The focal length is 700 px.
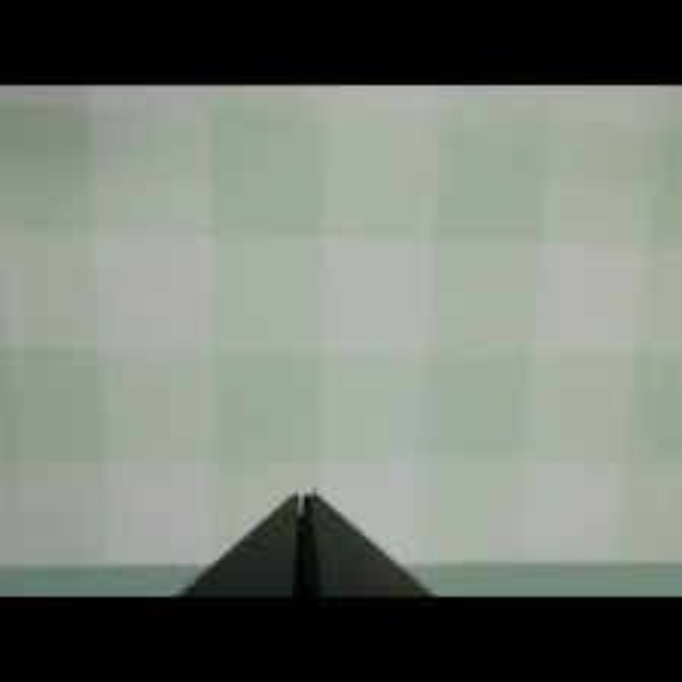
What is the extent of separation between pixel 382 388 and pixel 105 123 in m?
0.138

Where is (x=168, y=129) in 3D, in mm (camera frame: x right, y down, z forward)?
(-44, -87, 243)

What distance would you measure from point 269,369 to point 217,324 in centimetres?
2.6

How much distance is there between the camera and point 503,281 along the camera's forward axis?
265 millimetres

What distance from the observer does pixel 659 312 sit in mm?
272

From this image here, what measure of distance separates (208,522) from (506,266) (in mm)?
152

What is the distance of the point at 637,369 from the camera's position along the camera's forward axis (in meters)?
0.276

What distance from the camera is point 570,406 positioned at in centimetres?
27.8

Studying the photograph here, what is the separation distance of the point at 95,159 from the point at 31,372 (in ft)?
0.266

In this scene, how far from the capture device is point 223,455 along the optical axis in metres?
0.271

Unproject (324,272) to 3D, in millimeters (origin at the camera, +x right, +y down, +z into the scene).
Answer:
(10, -40, 259)

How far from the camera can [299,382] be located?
0.267 metres

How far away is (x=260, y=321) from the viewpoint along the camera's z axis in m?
0.261

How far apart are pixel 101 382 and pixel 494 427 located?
15.3 cm

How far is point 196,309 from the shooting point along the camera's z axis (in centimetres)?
25.9

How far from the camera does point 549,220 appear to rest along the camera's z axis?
0.261 metres

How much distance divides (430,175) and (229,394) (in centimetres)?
11.0

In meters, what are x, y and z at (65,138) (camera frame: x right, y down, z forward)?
(-0.080, -0.083, 0.242)
